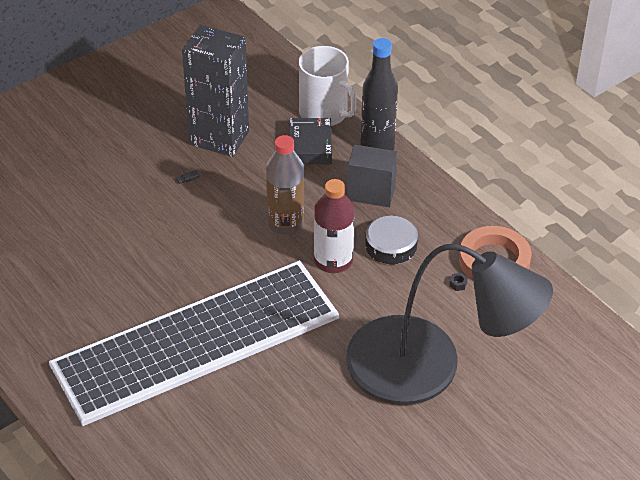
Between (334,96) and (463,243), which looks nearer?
(463,243)

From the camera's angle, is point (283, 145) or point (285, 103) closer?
point (283, 145)

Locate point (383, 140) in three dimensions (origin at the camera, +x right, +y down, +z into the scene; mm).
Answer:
(109, -171, 2559)

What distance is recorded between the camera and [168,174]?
8.390 ft

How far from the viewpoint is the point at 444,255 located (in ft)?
7.977

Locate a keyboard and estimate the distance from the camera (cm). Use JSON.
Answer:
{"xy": [191, 342], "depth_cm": 228.0}

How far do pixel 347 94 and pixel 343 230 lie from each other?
0.388 metres

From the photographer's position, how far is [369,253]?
2422 mm

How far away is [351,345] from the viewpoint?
7.470 feet

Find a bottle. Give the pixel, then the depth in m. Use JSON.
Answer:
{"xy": [285, 188], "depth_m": 2.383}

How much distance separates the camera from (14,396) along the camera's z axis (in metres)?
2.228

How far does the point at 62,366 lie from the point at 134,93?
647mm

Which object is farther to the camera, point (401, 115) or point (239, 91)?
point (401, 115)

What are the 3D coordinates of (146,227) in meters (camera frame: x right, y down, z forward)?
(-0.289, -0.021, 2.470)

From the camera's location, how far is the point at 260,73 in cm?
274.2

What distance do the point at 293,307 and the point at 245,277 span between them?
0.112 meters

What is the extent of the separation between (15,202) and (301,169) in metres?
0.504

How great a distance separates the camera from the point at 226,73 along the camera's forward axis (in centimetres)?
245.0

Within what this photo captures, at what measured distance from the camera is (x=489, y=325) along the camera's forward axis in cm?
207.4
